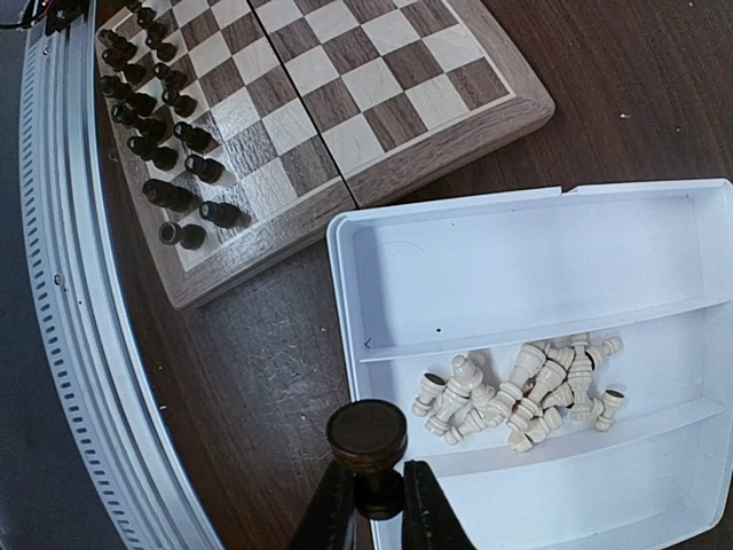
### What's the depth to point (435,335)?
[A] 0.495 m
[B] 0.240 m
[B]

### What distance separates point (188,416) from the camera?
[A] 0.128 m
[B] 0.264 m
[B]

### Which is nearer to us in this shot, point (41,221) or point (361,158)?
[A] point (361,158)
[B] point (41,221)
[A]

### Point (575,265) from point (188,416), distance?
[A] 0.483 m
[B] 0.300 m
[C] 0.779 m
[B]

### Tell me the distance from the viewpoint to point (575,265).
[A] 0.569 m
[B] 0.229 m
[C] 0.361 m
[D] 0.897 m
[B]

